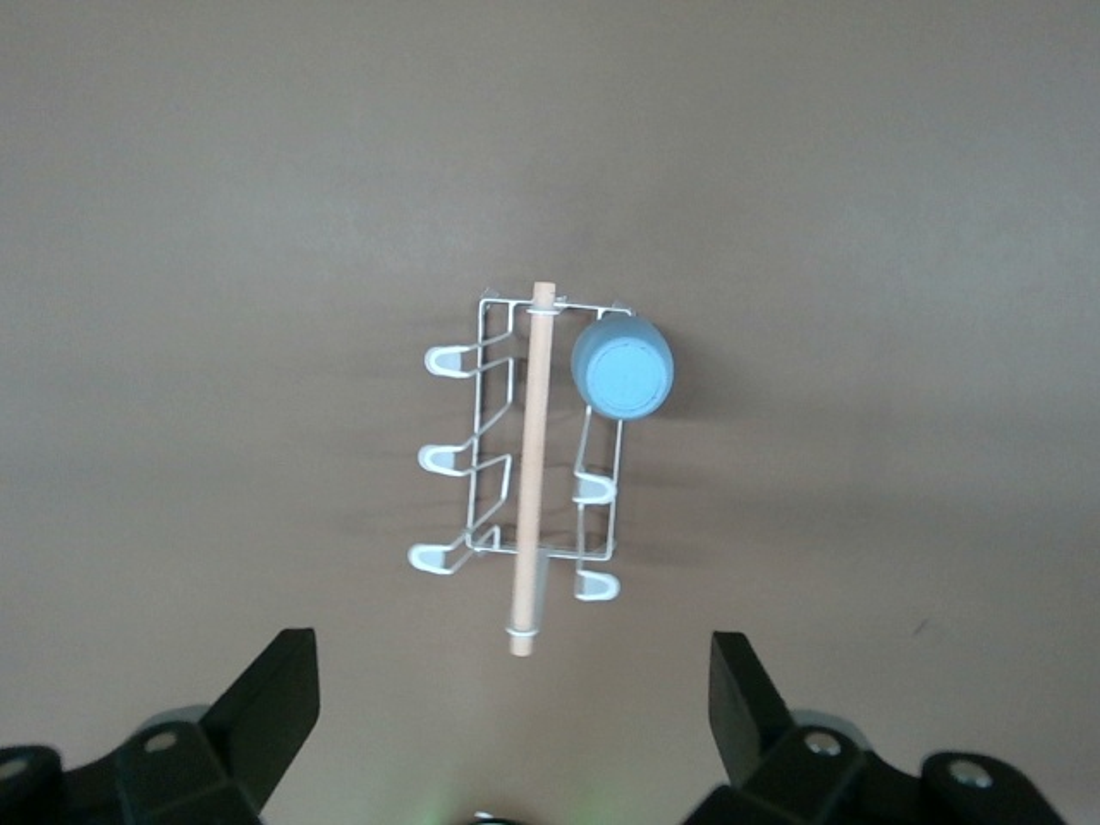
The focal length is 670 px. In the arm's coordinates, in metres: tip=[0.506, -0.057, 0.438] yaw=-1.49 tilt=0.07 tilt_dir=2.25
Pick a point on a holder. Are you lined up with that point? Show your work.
Holder: at (533, 463)
Where the gripper would land: (574, 425)
Gap right in the image ≈ -0.020 m
Gap up in the image ≈ 0.001 m
Image right, in the arm's axes = (cos(yaw), sin(yaw)) = (cos(-1.49), sin(-1.49)) = (0.081, -0.997)
Image up, in the arm's axes = (-sin(yaw), cos(yaw)) = (0.997, 0.081)
Move = gap right × image right + gap up × image up = -0.020 × (0.081, -0.997) + 0.001 × (0.997, 0.081) = (-0.001, 0.020) m
Target = tip + move = (0.506, -0.057) + (-0.001, 0.020) = (0.505, -0.037) m
Length of the move = √((-0.001)² + 0.020²) = 0.02002 m
Lined up (within 0.02 m)? 0.02002 ≥ 0.02, so no
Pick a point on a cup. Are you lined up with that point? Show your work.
Cup: at (624, 365)
Where the gripper would land: (574, 425)
Gap right in the image ≈ 0.039 m
Gap up in the image ≈ 0.061 m
Image right, in the arm's axes = (cos(yaw), sin(yaw)) = (cos(-1.49), sin(-1.49)) = (0.081, -0.997)
Image up, in the arm's axes = (-sin(yaw), cos(yaw)) = (0.997, 0.081)
Move = gap right × image right + gap up × image up = 0.039 × (0.081, -0.997) + 0.061 × (0.997, 0.081) = (0.064, -0.034) m
Target = tip + move = (0.506, -0.057) + (0.064, -0.034) = (0.570, -0.091) m
Length of the move = √(0.064² + (-0.034)²) = 0.072 m
Lined up (within 0.02 m)? 0.072 ≥ 0.02, so no
